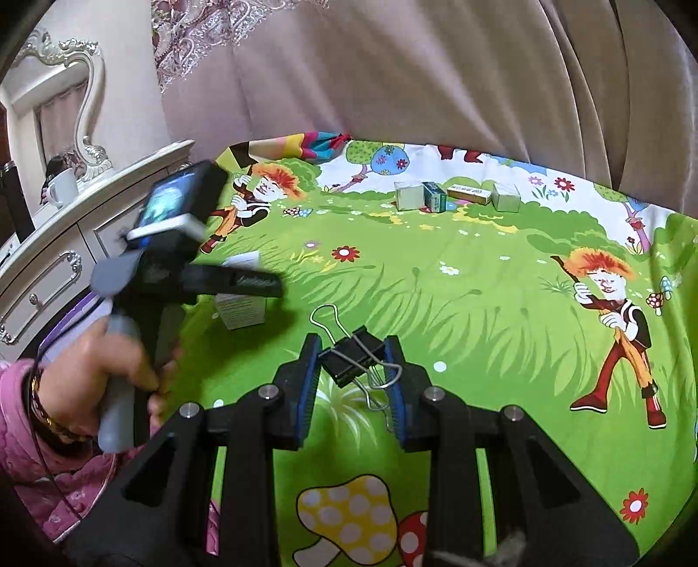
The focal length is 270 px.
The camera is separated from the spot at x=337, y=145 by 63.7 cm.
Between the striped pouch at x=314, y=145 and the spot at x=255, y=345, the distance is 54.0 cm.
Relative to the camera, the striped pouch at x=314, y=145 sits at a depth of 60.7 cm.
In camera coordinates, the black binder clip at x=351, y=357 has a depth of 11.8 cm.
